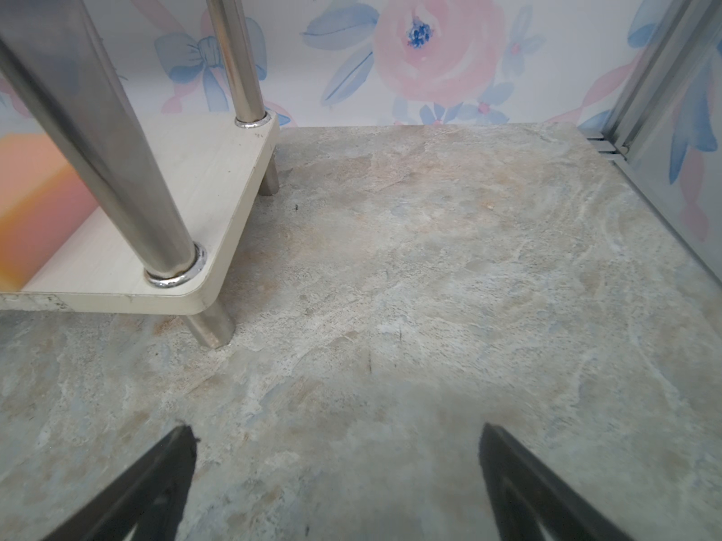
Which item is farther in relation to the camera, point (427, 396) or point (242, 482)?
point (427, 396)

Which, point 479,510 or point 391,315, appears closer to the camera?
point 479,510

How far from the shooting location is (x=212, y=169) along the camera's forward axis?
20.9 cm

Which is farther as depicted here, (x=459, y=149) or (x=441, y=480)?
(x=459, y=149)

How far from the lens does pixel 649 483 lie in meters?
0.155

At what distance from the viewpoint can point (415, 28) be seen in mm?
345

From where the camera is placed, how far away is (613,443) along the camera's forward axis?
16.5 cm

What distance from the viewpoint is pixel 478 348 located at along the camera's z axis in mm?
198

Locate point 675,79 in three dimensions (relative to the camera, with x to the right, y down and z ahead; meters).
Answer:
(0.323, -0.185, 0.343)

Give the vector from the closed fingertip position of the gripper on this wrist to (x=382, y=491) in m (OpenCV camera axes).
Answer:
(0.019, 0.050, 0.055)

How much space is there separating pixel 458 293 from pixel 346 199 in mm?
136

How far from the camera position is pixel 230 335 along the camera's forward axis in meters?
0.196

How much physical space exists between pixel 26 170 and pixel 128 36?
317 millimetres

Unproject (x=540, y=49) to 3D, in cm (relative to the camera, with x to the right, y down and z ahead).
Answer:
(19.9, -23.2, 35.7)

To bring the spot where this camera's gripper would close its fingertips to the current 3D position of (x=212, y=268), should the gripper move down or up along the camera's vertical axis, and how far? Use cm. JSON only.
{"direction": "up", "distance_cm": 5.1}

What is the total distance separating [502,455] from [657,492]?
0.126 metres

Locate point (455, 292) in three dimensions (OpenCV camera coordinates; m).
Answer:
(0.067, 0.015, 0.226)

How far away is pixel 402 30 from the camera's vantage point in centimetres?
34.7

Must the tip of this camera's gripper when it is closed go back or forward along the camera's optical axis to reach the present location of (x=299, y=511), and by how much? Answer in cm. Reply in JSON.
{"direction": "forward", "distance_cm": 4.9}

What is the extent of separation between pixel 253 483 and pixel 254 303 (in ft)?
0.349

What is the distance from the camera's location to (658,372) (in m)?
0.190

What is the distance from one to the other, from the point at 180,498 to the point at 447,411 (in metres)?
0.136

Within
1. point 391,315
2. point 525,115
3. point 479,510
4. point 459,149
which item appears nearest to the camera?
point 479,510

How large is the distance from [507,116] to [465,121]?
0.052 meters

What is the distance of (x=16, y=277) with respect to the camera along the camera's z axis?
0.136 m

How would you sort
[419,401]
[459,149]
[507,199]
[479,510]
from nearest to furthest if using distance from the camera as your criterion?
[479,510], [419,401], [507,199], [459,149]

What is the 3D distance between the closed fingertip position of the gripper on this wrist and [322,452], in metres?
0.077
